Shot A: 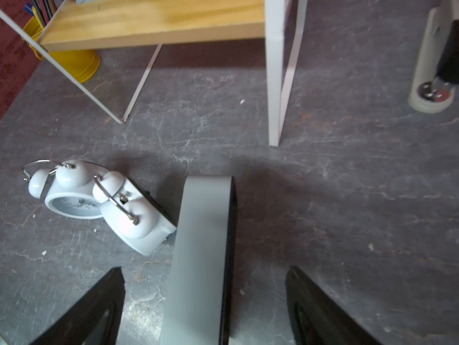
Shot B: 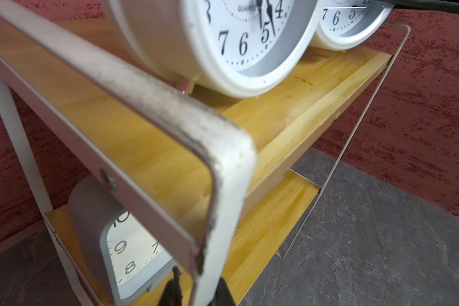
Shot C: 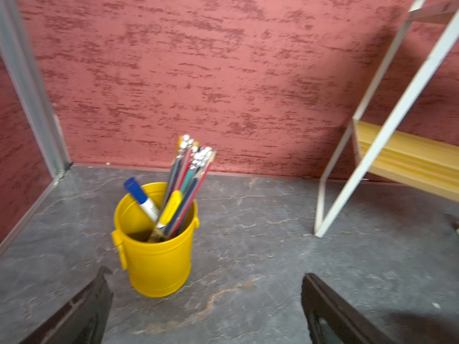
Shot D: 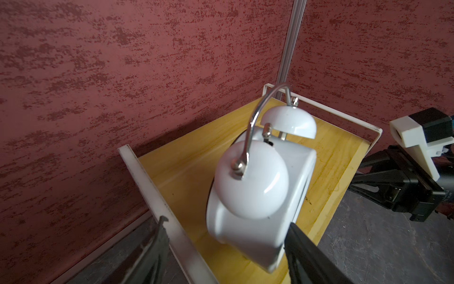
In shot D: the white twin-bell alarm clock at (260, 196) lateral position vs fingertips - 16 mm right
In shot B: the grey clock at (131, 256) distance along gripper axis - 62 mm
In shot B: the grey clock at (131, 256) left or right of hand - left
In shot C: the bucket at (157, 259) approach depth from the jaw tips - 91 mm
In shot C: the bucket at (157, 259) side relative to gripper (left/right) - left
